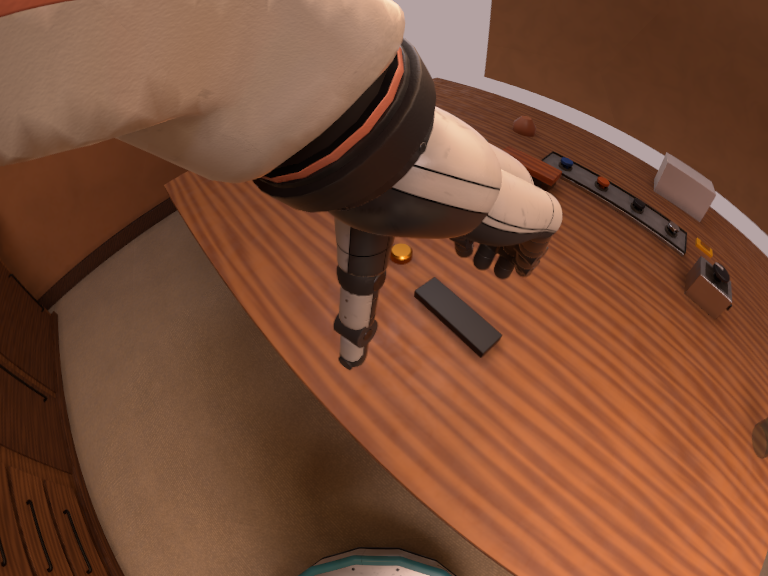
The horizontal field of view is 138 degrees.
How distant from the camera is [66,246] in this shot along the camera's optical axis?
1445 mm

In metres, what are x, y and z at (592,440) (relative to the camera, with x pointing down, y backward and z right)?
(0.233, -0.376, 0.318)

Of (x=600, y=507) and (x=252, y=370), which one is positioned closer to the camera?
(x=600, y=507)

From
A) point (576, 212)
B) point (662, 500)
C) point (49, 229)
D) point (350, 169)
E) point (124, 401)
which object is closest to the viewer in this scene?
point (350, 169)

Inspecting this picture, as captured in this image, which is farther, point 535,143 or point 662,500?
point 535,143

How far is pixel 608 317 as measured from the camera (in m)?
0.51

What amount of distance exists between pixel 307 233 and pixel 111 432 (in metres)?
1.42

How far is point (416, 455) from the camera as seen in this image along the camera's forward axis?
0.39m

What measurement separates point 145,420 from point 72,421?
0.59 m

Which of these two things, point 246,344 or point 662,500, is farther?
point 246,344

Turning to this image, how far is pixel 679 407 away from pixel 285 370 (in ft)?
4.27

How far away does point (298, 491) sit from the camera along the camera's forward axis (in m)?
0.95

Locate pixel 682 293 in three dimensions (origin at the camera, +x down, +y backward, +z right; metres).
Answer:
(0.013, -0.539, 0.729)

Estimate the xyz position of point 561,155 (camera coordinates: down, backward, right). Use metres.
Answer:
(-0.436, -0.877, 0.584)

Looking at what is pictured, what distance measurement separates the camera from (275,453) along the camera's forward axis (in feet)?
3.40

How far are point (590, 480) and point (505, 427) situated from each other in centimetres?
16.5

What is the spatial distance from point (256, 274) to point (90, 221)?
207.3cm

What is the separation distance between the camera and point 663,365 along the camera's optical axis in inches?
17.17

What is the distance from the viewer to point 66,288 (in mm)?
1542

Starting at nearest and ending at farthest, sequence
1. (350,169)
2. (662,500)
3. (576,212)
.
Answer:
(350,169) < (662,500) < (576,212)

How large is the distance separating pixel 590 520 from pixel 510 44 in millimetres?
5287

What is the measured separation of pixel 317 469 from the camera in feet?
3.29

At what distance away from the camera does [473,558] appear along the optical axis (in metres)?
0.78
